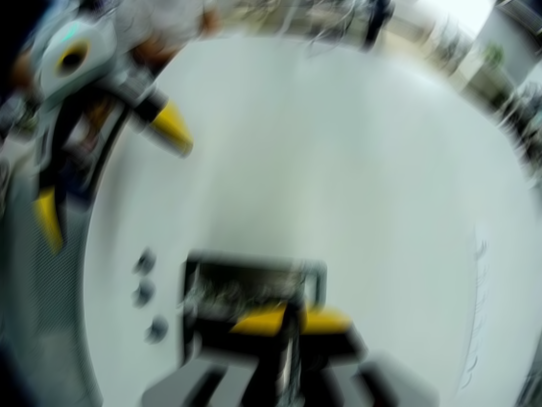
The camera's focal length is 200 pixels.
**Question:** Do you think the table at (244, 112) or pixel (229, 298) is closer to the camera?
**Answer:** pixel (229, 298)

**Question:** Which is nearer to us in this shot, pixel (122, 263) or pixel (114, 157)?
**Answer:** pixel (122, 263)

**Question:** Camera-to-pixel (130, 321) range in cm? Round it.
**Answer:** 16

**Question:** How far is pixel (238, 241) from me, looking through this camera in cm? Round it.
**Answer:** 20

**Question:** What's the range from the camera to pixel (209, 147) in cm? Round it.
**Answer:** 24

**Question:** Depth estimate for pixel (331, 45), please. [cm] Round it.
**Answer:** 35

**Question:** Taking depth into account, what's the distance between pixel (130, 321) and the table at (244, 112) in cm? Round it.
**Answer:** 31

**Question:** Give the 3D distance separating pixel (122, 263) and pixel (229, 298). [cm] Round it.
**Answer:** 16

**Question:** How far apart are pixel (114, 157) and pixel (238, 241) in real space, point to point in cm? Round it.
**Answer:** 24

